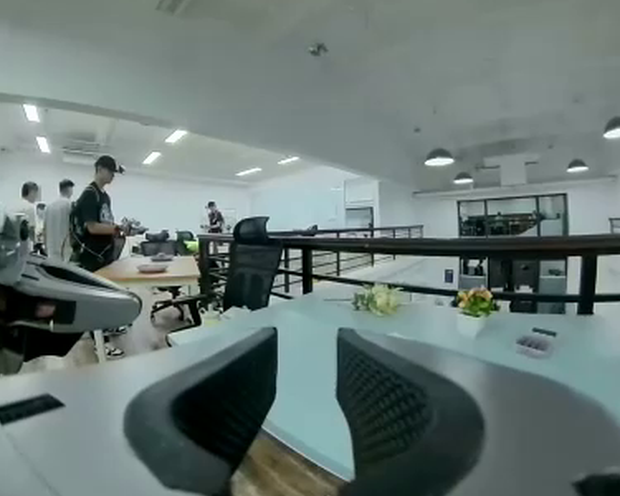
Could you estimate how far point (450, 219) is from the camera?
20.385 feet

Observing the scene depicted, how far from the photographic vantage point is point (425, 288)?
3.584ft

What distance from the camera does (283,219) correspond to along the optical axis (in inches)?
247.65

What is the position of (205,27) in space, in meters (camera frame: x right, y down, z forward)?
(-1.176, -2.418, 2.001)

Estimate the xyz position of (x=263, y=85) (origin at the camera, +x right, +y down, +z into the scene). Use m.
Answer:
(-0.592, -2.051, 2.718)

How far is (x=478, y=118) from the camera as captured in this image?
3.966m

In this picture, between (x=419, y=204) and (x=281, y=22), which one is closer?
(x=281, y=22)

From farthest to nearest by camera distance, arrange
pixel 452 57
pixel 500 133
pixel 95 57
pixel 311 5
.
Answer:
pixel 500 133 → pixel 452 57 → pixel 311 5 → pixel 95 57

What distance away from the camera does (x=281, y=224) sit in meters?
6.303

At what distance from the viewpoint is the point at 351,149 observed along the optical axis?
4.139 m

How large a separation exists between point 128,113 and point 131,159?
12.780 ft

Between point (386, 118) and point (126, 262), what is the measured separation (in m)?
4.760

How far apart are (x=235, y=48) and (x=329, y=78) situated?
159.1cm

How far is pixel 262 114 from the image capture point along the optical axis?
9.329 feet

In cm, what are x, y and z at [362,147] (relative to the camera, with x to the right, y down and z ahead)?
(99.7, -184.3, 433.6)

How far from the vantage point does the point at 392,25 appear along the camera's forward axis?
219.2 cm

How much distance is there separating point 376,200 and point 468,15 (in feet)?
13.200

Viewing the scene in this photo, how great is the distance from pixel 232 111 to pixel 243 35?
100.0cm

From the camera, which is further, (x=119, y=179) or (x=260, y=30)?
(x=119, y=179)

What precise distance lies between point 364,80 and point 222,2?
233.1 cm

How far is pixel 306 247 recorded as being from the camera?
4.991ft

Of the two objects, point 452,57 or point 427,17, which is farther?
point 452,57

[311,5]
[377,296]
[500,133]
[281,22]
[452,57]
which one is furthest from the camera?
[500,133]
